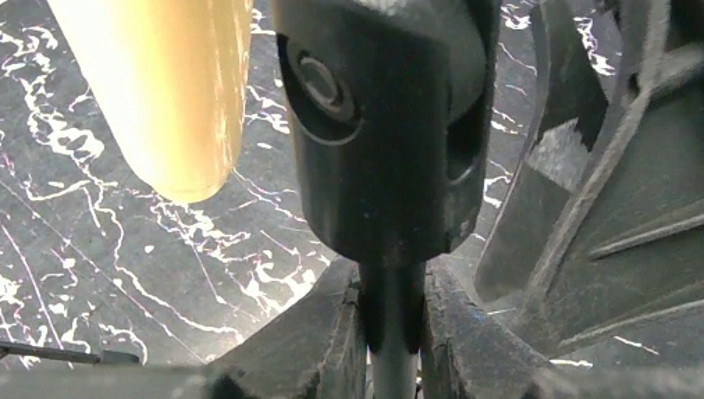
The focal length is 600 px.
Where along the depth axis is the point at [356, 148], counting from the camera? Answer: ~0.076m.
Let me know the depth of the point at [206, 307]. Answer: ~0.363m.
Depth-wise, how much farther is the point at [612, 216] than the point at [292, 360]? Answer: ~0.078m.
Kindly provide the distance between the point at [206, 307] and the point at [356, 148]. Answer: ~0.307m.
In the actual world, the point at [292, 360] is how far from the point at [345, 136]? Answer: ~0.030m.
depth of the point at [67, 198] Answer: ~0.413m.
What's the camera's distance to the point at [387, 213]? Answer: ~0.084m.
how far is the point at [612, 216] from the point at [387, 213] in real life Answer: ~0.099m.
